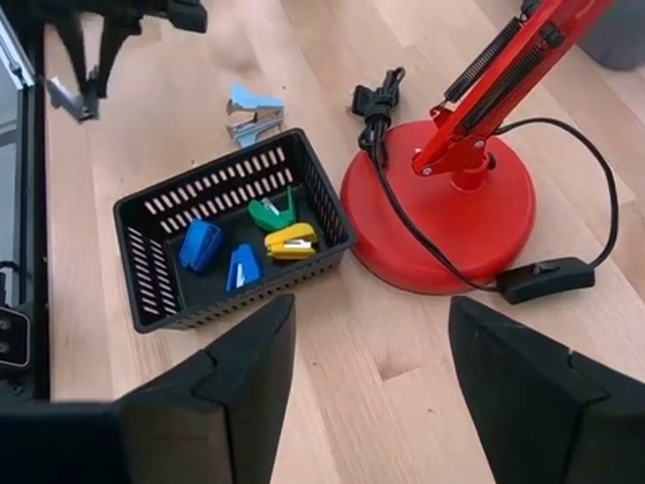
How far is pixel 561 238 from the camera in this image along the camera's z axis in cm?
32.2

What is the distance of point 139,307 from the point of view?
0.292 m

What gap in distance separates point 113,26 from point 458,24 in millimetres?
326

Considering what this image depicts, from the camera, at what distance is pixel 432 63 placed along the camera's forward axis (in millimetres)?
423

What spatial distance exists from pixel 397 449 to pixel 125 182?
0.329 metres

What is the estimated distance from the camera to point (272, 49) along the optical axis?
0.467 meters

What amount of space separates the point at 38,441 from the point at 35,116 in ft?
1.775

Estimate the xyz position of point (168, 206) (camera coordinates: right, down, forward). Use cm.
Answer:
(-12.1, -2.8, 34.7)

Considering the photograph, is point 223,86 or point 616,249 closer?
point 616,249

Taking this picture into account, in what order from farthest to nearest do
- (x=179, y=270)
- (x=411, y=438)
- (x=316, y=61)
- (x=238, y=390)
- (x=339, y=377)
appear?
(x=316, y=61) → (x=179, y=270) → (x=339, y=377) → (x=411, y=438) → (x=238, y=390)

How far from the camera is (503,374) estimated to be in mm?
78

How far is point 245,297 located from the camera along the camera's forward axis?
0.312 metres

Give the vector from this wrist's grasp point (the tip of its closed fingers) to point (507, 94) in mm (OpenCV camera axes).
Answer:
(89, -101, 131)

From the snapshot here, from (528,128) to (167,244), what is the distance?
324 mm

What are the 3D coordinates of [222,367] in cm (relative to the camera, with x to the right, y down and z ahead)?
(-1.5, 1.9, 6.8)

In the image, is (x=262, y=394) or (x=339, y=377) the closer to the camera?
(x=262, y=394)

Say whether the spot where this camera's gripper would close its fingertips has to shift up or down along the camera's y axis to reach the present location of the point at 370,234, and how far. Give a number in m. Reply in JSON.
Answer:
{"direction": "up", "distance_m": 0.024}

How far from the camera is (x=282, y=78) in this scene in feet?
1.458

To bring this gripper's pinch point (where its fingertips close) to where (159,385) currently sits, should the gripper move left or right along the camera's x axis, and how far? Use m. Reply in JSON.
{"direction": "left", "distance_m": 0.037}

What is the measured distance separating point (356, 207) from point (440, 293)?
0.089 metres

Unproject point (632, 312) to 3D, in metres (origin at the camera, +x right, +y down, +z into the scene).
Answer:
(0.212, 0.048, 0.290)

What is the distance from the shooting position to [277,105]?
0.399 m

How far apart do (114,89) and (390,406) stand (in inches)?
16.83

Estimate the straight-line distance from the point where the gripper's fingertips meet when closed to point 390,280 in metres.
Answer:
0.214

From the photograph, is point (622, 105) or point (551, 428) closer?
point (551, 428)

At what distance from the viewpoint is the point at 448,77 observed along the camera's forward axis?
16.23 inches

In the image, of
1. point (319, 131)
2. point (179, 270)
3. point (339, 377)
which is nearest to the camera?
point (339, 377)
